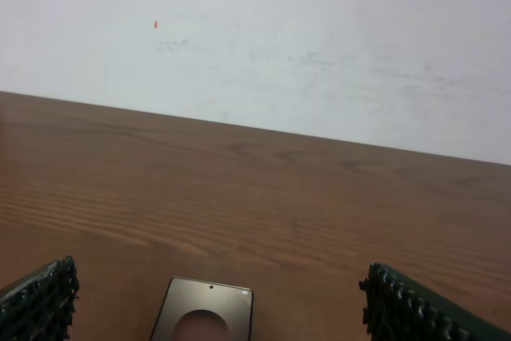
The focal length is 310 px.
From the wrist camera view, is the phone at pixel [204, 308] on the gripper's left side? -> yes
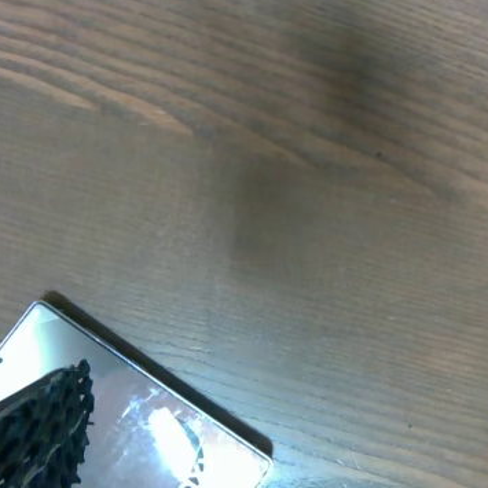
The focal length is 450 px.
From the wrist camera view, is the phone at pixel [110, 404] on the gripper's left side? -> yes
